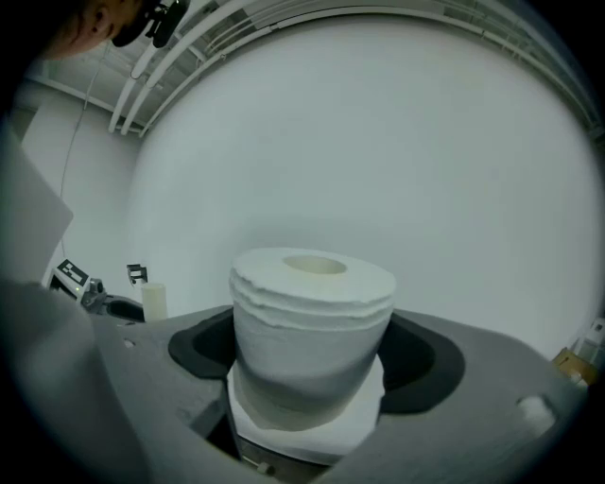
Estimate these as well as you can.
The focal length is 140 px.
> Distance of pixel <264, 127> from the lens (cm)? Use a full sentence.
From where the picture was taken, pixel <264, 127> is about 35.1cm away.
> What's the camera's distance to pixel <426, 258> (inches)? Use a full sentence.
In camera coordinates, pixel <426, 258> has a depth of 8.9in.
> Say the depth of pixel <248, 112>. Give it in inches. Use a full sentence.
From the lens, pixel <248, 112> is about 14.9in away.
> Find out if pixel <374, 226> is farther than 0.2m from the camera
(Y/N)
Y
